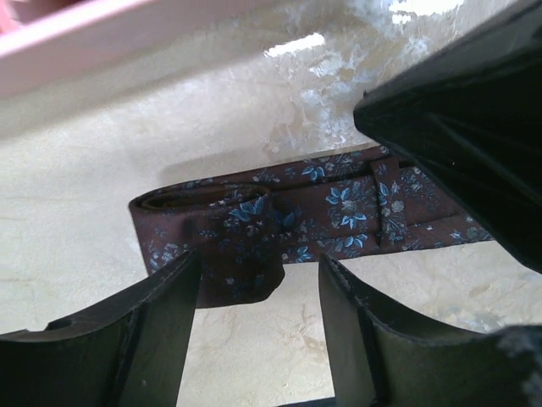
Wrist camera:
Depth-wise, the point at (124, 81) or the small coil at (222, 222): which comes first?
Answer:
the small coil at (222, 222)
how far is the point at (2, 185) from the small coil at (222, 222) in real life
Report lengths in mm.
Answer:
150 millimeters
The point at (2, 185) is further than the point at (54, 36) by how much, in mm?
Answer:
104 millimeters
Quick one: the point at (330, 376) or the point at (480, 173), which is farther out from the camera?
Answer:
the point at (330, 376)
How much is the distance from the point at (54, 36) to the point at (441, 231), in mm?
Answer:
190 millimeters
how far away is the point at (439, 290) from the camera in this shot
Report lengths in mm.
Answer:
208 millimeters
